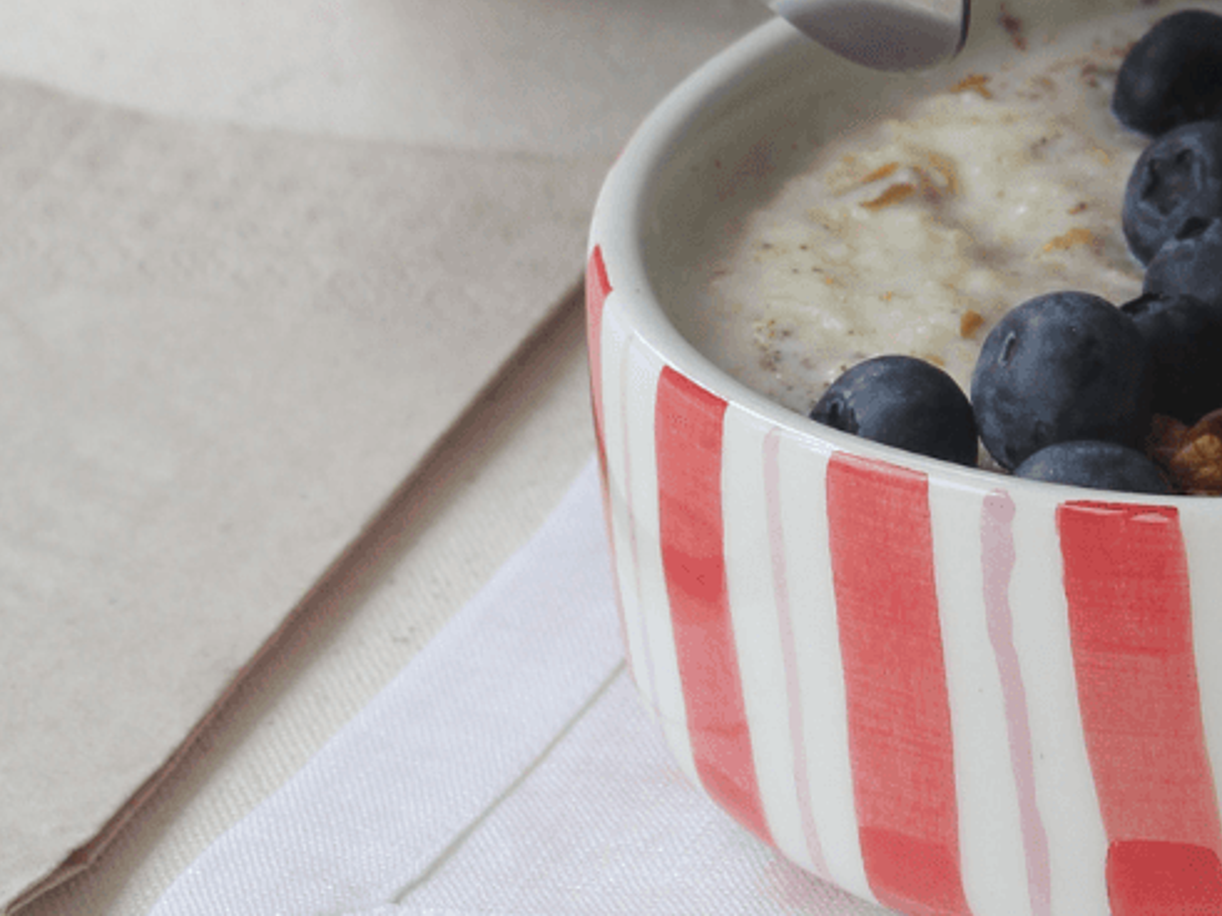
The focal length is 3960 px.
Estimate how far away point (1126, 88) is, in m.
0.405
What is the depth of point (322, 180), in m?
0.475
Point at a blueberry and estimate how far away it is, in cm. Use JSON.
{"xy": [1061, 377], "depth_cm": 34.5}
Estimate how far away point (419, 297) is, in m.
0.450
